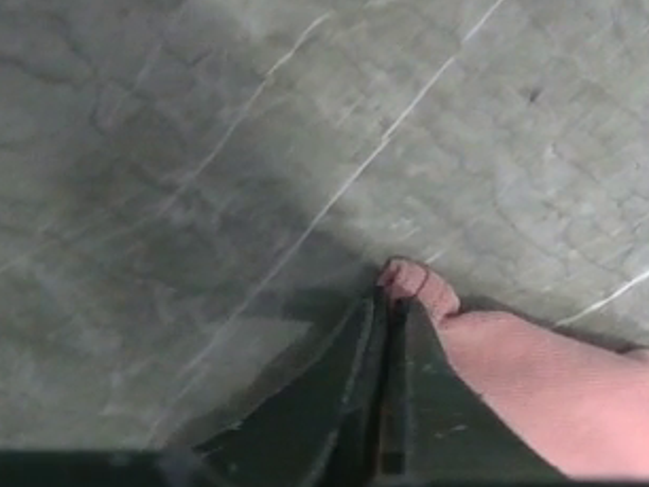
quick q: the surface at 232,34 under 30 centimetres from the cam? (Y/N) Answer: Y.
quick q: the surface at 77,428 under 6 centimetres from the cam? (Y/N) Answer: N.
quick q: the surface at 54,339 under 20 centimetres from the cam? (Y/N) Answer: Y.
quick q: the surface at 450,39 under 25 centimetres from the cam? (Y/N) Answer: Y.
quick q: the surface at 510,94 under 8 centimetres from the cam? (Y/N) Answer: N.
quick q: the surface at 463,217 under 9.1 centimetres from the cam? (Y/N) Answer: N.
